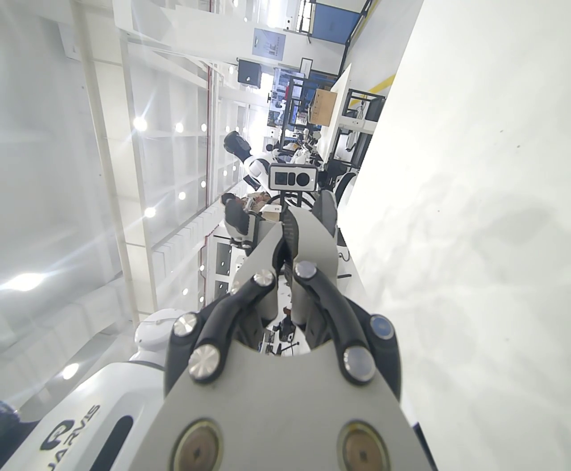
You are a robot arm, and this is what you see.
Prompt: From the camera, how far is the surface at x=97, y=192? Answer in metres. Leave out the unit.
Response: 2.86

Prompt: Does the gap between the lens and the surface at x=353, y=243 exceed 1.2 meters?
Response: no

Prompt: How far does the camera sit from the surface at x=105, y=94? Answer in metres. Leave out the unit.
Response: 2.49

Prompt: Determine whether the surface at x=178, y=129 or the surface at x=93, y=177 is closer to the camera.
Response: surface at x=93, y=177

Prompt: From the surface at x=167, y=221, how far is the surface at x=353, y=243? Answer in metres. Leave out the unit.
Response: 4.74

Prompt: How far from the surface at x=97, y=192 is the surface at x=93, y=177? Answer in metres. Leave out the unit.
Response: 0.22

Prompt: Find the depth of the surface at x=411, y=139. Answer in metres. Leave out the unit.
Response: 0.34

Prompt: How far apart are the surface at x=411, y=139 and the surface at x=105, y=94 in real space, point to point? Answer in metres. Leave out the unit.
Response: 3.64

